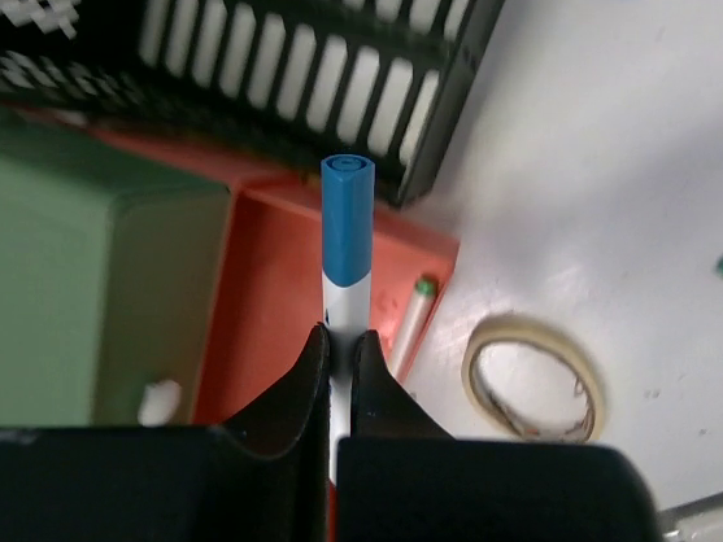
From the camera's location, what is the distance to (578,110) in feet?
1.000

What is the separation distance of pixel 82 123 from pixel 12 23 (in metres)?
0.123

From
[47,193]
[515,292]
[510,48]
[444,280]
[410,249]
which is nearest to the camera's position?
[47,193]

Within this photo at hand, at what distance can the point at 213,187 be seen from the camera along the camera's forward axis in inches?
8.16

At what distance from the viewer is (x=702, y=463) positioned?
0.332 metres

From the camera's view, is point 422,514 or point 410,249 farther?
point 410,249

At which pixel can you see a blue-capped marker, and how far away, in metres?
(347, 235), 0.121 metres

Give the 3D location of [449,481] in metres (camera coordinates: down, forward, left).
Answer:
(0.013, 0.032, -0.006)

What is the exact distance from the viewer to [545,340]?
33.0 centimetres

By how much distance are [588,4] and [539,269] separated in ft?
0.523

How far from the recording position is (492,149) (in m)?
0.326

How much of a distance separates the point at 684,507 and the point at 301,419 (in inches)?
14.91

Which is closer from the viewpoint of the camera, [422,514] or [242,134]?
[422,514]

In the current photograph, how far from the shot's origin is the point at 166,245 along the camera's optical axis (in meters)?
0.190

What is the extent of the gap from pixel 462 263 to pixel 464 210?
37 millimetres

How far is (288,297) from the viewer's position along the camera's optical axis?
1.014ft

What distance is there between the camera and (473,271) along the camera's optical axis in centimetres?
34.9

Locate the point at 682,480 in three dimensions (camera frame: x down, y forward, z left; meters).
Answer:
(0.144, 0.339, -0.220)

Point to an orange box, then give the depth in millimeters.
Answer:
(269, 288), 311 millimeters
